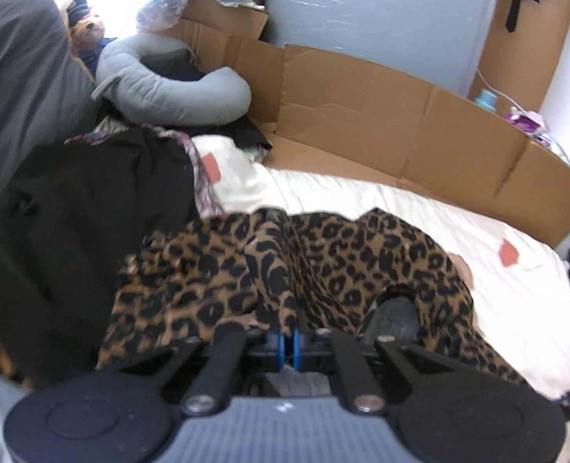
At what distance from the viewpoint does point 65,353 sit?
0.548 ft

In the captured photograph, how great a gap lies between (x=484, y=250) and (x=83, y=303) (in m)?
0.559

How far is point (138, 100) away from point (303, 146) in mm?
336

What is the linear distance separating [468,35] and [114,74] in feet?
1.818

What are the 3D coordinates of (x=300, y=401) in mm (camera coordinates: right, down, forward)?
(3, 39, 59)

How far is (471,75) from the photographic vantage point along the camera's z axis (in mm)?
376

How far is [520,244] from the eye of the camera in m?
0.442

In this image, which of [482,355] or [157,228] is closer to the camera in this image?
[482,355]

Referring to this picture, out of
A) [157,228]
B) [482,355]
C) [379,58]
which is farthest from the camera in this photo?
[379,58]

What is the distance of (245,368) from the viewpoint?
0.083 m

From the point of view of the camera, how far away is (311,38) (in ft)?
1.403

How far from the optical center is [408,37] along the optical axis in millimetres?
359

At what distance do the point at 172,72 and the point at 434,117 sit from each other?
453 mm

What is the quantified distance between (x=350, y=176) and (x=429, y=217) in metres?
0.165

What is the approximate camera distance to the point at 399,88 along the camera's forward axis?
0.417 meters

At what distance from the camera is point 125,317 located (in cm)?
18.6

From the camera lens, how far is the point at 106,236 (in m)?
0.236

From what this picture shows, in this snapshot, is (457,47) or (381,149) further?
(381,149)

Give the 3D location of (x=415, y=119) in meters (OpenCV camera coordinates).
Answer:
(0.223, -0.196, 0.439)

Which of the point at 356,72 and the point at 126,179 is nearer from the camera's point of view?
the point at 126,179

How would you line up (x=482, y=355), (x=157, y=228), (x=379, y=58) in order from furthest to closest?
(x=379, y=58)
(x=157, y=228)
(x=482, y=355)

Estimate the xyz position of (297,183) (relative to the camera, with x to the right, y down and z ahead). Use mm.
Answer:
(20, -76, 461)

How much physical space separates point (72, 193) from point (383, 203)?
0.444 metres
